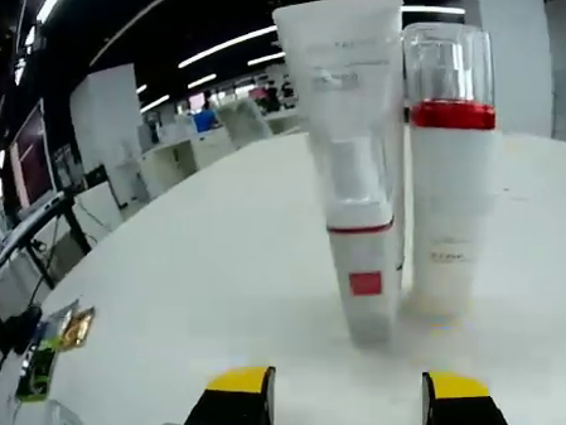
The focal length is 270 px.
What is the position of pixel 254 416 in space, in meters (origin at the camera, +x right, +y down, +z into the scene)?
(-0.012, 0.059, 0.062)

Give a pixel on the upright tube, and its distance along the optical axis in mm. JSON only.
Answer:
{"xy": [352, 160], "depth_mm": 100}

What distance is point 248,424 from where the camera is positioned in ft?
0.193

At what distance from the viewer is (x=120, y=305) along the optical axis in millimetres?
245

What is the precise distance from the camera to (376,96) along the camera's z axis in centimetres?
10.5

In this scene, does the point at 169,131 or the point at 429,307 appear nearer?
the point at 429,307

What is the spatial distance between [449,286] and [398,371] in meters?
0.056

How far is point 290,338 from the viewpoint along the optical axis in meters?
0.160

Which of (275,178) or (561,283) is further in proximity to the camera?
(275,178)

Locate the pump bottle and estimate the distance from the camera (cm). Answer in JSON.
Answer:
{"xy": [451, 167], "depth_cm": 9.4}

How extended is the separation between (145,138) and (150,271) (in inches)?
144.07

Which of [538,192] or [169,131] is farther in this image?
[169,131]

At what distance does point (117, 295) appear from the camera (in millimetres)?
264

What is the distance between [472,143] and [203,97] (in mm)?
5642

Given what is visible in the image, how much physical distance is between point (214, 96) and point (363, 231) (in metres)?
5.631

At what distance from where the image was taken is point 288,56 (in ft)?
0.361

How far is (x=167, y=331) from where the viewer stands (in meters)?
0.194

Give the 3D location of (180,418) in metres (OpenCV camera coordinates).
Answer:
(-0.072, 0.119, 0.120)

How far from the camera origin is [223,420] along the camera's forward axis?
0.060 meters
